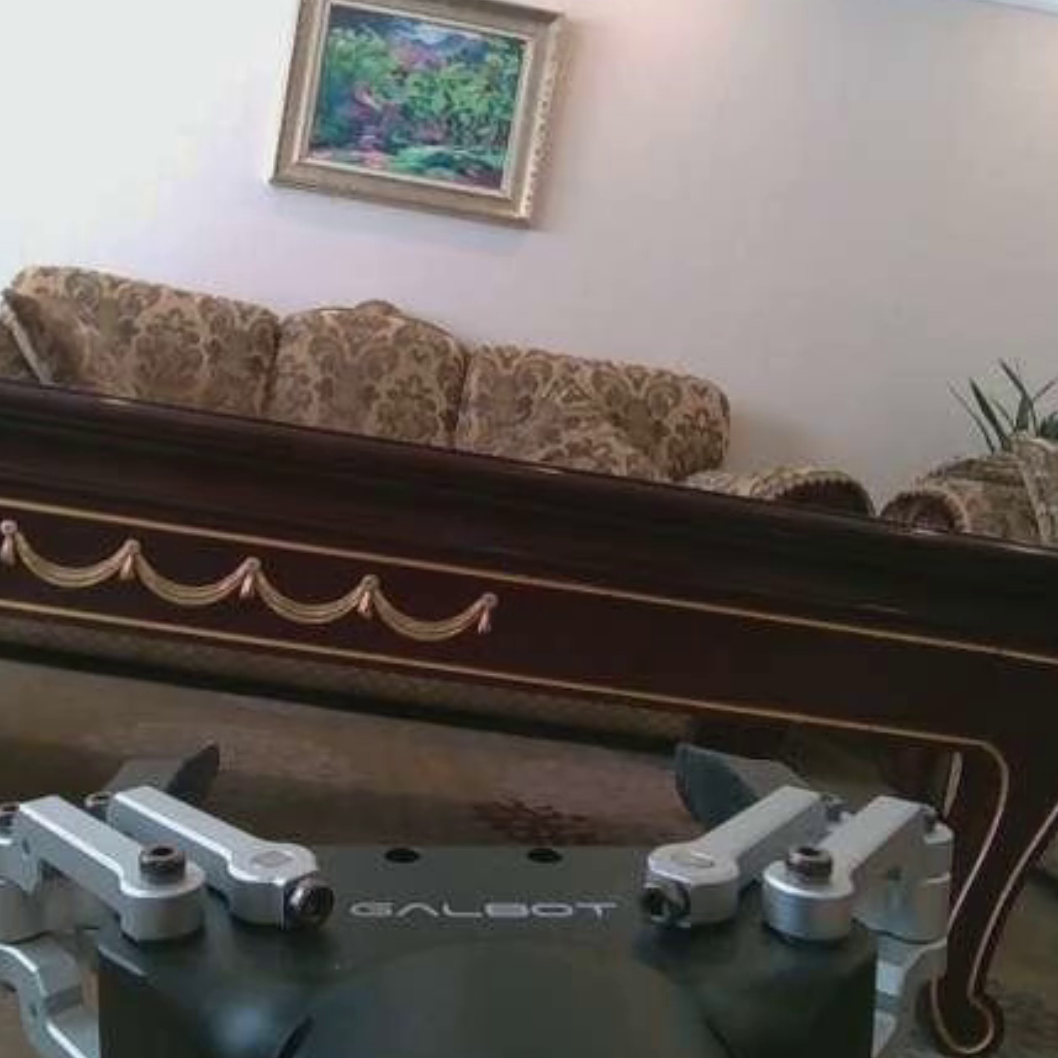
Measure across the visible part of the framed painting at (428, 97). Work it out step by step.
Actual size ≈ 77.7 cm
Endpoints: (290, 74), (545, 118)
Apparent size = √((545 − 290)² + (118 − 74)²) = 259 px
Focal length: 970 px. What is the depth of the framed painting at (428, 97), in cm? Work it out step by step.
Distance from the camera = focal length × actual size ÷ apparent size = 970 × 77.7 ÷ 259 = 291.0 cm
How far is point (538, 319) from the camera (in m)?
2.946
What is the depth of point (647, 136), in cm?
294.0
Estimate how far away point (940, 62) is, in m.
2.980
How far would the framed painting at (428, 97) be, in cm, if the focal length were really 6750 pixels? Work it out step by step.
Distance from the camera = focal length × actual size ÷ apparent size = 6750 × 77.7 ÷ 259 = 2025.0 cm
